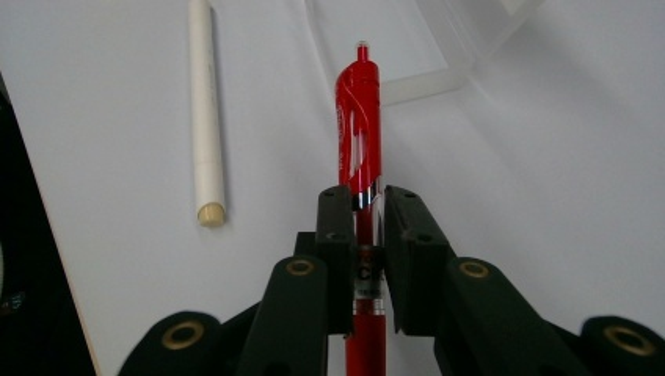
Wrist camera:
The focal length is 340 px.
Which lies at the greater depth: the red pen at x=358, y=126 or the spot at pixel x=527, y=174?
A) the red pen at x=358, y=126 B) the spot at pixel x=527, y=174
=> B
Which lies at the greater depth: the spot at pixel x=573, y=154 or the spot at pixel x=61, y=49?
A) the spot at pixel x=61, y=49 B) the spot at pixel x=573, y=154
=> A
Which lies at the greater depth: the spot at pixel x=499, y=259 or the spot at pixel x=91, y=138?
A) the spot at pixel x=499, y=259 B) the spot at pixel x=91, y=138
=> B
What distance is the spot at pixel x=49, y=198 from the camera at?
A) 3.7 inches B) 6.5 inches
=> B
